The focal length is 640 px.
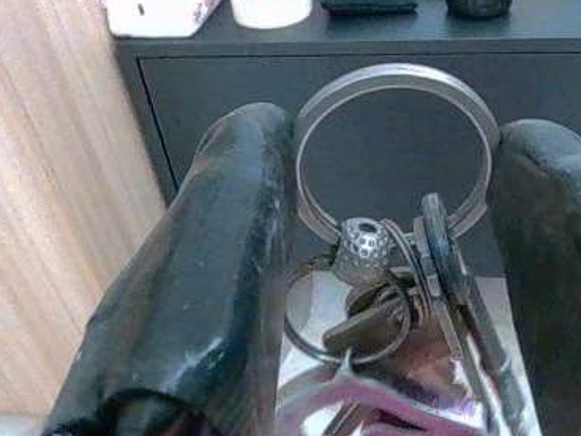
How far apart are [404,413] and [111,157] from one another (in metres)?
0.66

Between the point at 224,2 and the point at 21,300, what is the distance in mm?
410

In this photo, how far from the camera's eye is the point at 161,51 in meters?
0.69

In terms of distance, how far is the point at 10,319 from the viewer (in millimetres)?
791

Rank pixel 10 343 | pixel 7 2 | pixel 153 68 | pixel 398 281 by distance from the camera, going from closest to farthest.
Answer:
pixel 398 281 → pixel 7 2 → pixel 153 68 → pixel 10 343

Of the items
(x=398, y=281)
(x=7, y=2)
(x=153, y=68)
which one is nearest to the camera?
(x=398, y=281)

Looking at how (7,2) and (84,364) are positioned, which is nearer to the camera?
(84,364)

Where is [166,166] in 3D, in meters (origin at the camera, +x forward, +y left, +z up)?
(0.805, 0.150, 0.065)

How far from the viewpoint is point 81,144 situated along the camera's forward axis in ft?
2.20

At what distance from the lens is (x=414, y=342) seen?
0.10m

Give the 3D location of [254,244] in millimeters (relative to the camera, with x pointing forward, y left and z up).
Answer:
(65, 3, -2)

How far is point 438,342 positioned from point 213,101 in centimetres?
65.2

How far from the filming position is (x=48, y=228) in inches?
26.19

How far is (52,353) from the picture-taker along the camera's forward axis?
32.43 inches

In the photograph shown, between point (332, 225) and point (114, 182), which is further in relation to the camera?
point (114, 182)

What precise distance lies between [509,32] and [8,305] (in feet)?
2.06

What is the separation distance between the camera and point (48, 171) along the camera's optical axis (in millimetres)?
625

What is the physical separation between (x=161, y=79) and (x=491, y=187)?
669 millimetres

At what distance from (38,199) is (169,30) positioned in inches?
8.57

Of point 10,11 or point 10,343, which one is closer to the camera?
point 10,11

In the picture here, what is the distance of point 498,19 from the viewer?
645mm

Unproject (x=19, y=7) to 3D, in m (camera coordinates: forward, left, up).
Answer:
(0.571, 0.235, 0.185)

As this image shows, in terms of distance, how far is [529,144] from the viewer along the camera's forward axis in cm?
8.1
